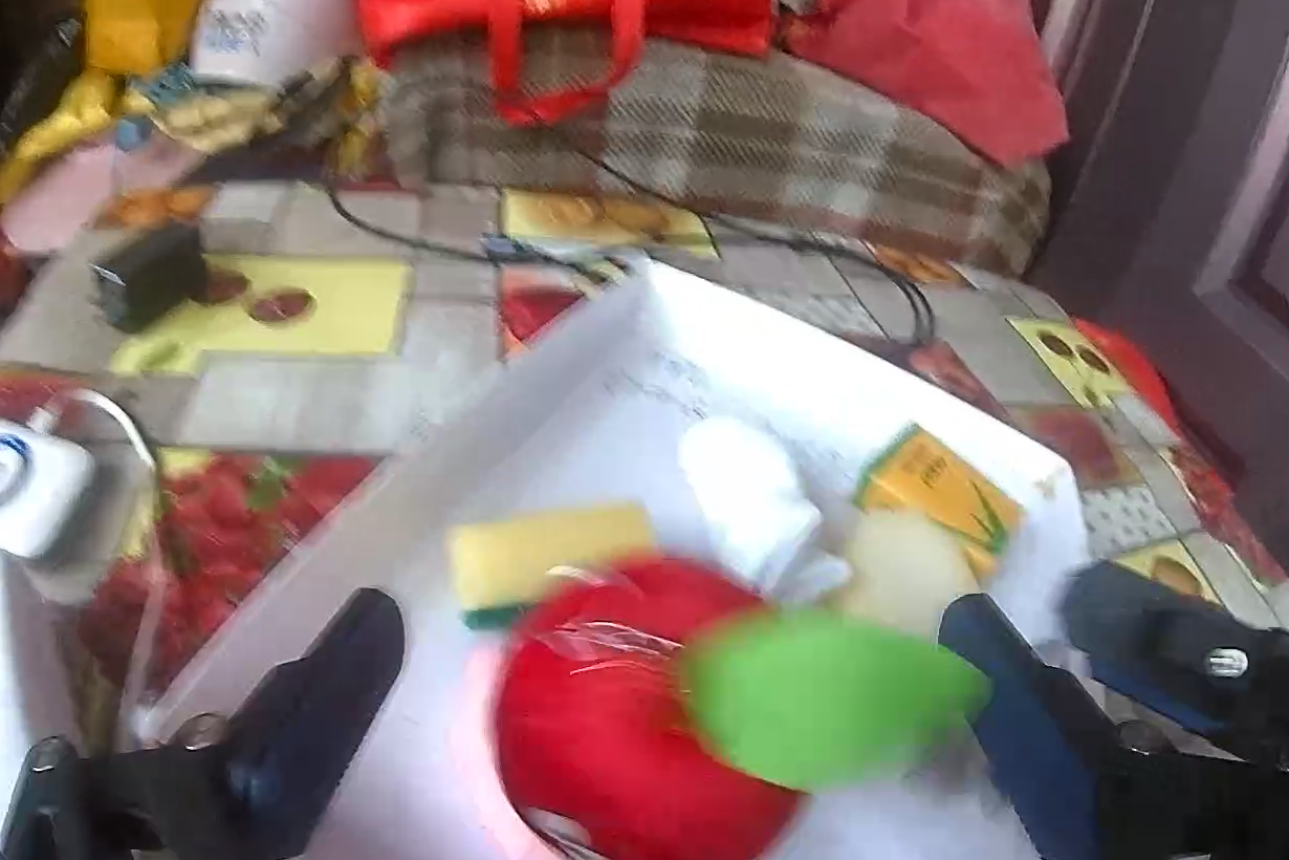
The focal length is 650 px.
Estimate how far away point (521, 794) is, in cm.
12.5
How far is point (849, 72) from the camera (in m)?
0.575
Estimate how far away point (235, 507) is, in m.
0.202
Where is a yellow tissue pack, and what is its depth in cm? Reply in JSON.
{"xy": [942, 489], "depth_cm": 25.8}
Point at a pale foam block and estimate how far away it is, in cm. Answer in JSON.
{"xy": [911, 567], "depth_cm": 22.1}
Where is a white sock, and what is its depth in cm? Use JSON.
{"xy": [754, 499], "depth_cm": 21.7}
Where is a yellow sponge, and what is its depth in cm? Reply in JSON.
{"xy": [554, 552], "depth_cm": 16.9}
